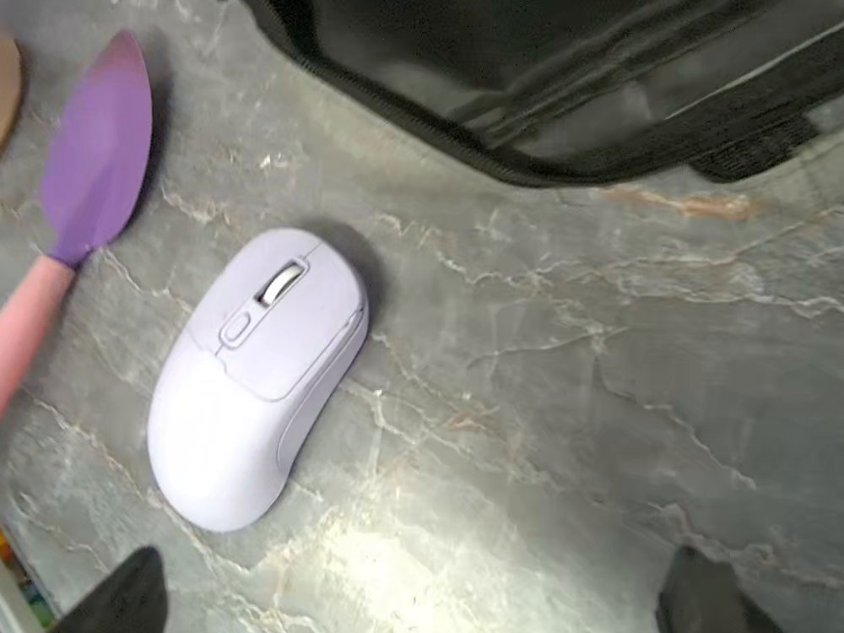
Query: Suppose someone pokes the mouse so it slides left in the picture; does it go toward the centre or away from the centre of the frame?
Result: away from the centre
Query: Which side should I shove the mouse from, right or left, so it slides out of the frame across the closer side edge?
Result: right
